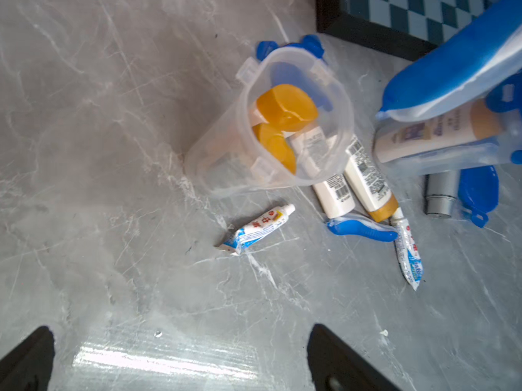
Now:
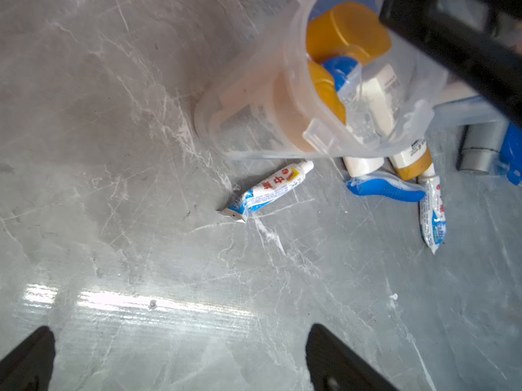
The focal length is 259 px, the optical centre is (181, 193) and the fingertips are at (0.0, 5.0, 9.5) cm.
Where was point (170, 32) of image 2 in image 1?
[174, 105]
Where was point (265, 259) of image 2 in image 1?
[259, 291]
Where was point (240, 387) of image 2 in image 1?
out of view
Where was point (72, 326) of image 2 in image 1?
[86, 350]
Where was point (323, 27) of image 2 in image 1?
[268, 100]
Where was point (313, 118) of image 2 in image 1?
[258, 157]
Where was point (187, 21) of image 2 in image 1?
[187, 97]
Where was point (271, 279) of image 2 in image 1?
[265, 311]
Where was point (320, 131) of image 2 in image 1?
[263, 166]
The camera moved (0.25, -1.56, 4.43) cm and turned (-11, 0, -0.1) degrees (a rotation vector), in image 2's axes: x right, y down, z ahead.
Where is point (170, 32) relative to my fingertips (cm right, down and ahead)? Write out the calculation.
In image 1: (174, 105)
Lens distortion: small, but non-square pixels can throw off triangulation
Depth ≈ 21.9 cm
Right of the camera ≈ -1.0 cm
Down from the camera ≈ -12.8 cm
Offset = (right, down, depth) - fingertips = (-1.0, -12.8, 21.9) - (0.0, 5.0, 9.5) = (-1.0, -17.8, 12.4) cm
Would closing now pinch that exact spot? no
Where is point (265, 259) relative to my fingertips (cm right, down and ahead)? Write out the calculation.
In image 1: (259, 291)
Lens distortion: small, but non-square pixels can throw off triangulation
Depth ≈ 25.8 cm
Right of the camera ≈ 8.3 cm
Down from the camera ≈ 6.2 cm
Offset = (right, down, depth) - fingertips = (8.3, 6.2, 25.8) - (0.0, 5.0, 9.5) = (8.3, 1.2, 16.3) cm
Would closing now pinch that exact spot? no
